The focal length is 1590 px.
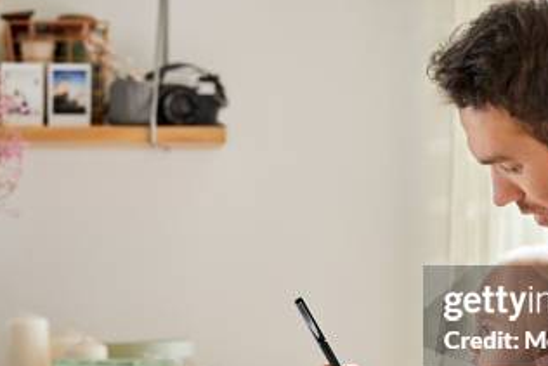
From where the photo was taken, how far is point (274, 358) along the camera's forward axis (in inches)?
163

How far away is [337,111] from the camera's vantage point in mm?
4186

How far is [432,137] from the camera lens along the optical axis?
4111 mm

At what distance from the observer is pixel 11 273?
4117mm

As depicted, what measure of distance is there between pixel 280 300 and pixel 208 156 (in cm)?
42

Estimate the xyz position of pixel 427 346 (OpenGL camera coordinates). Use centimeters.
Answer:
(39, -42, -407)

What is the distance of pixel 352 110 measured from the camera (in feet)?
13.7

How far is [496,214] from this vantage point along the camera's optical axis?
12.6ft

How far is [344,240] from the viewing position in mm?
4178

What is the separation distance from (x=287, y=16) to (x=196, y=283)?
29.2 inches

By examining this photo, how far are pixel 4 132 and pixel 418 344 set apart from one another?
1.19 m

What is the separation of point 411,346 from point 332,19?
884 millimetres

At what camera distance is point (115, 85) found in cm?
405

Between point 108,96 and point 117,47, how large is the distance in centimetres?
14

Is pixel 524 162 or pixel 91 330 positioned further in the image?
pixel 91 330

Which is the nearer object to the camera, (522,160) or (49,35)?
(522,160)

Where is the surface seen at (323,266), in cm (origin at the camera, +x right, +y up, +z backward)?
(13, -22, -418)

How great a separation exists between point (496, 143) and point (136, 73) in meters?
1.99

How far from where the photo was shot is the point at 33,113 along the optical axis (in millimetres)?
4025

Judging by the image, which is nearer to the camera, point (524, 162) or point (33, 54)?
point (524, 162)

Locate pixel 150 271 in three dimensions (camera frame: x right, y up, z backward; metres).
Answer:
(-0.32, -0.23, -4.15)
